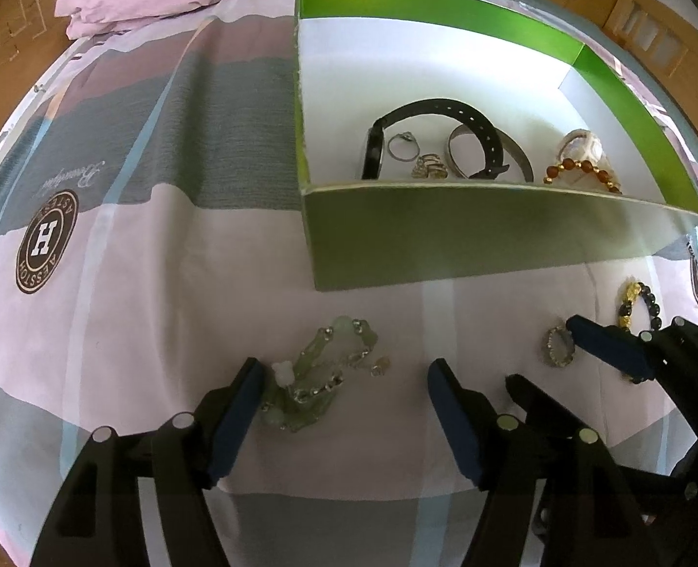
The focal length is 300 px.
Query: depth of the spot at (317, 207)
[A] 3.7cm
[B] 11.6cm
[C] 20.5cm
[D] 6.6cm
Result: D
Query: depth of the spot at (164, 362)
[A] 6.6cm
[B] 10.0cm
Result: B
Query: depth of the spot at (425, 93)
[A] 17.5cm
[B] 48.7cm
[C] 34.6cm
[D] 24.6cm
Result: A
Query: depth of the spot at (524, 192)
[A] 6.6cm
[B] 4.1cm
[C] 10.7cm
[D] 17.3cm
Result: A
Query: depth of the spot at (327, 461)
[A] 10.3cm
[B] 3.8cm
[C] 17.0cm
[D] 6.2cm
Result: A
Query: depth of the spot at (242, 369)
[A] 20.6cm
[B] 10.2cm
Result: B
